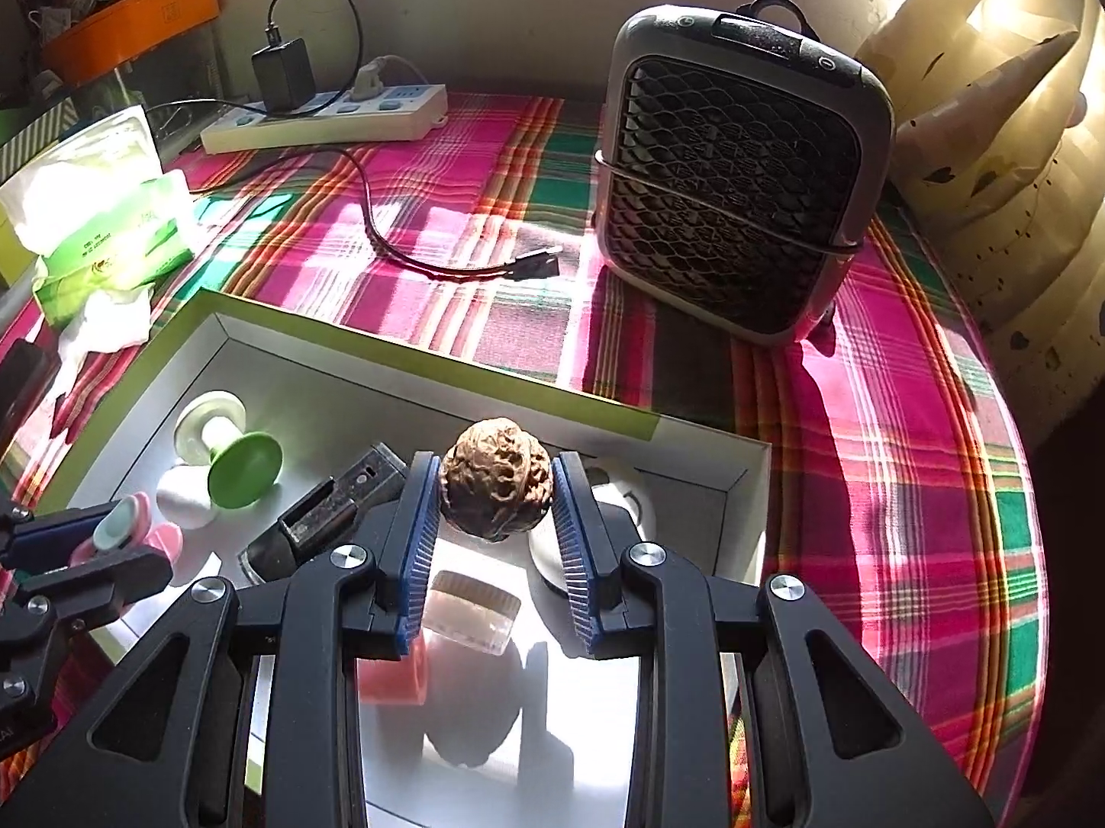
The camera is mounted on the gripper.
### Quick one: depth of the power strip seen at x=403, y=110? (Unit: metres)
About 0.334 metres.

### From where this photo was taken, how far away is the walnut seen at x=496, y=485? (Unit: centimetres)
About 10.5 centimetres.

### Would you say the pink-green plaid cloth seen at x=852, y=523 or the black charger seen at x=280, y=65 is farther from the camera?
The black charger.

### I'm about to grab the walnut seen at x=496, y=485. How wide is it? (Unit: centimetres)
About 2.7 centimetres.

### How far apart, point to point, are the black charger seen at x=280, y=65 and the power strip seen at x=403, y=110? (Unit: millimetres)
About 136 millimetres.

